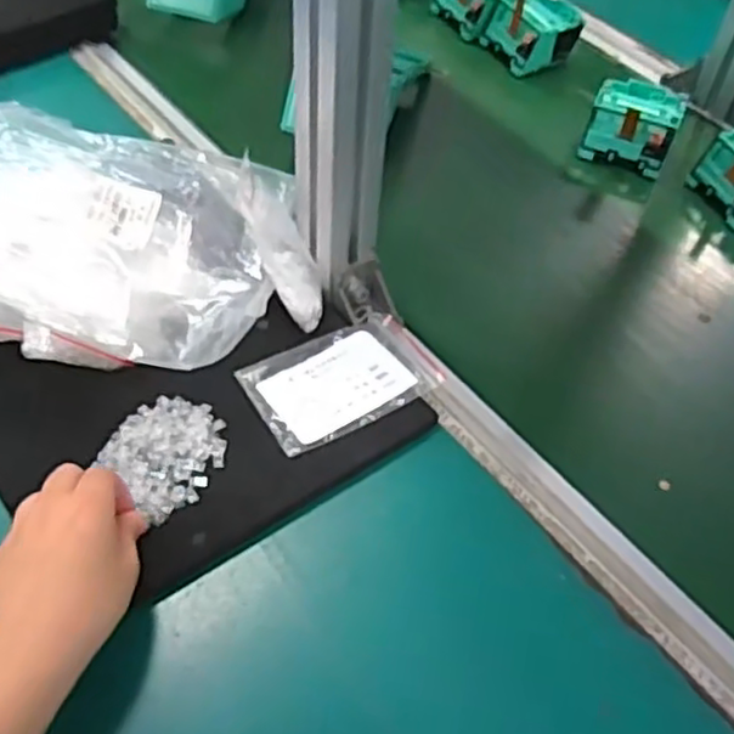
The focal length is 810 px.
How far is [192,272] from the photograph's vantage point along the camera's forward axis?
0.53 m

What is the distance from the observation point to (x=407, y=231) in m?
0.71

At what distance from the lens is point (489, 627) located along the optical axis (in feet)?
1.40

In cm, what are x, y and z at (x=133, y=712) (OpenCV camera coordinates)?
(-12.2, 18.1, 39.9)

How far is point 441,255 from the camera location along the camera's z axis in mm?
691

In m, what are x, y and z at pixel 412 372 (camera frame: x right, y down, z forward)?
(0.030, 0.006, 0.532)

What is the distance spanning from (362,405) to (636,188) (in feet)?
1.30

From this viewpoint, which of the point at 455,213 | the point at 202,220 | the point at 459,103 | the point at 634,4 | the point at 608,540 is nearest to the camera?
the point at 608,540

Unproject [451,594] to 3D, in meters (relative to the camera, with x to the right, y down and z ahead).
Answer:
(0.047, 0.129, 0.437)

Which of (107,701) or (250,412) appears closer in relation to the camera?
(107,701)

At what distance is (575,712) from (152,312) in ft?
1.09

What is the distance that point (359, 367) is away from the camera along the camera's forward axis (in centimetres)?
53.7

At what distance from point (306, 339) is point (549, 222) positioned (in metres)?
0.25

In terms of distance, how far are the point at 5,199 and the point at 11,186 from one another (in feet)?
0.05

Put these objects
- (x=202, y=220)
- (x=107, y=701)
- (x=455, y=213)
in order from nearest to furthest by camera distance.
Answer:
(x=107, y=701) → (x=202, y=220) → (x=455, y=213)

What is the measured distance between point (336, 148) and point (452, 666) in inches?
11.96

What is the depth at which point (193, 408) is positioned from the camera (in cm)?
50.9

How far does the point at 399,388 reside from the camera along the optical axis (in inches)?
20.67

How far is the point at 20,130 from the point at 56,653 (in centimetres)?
37.3

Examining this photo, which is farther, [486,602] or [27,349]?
[27,349]

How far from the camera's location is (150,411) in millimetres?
505

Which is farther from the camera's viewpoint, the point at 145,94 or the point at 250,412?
the point at 145,94

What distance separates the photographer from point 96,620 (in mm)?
379
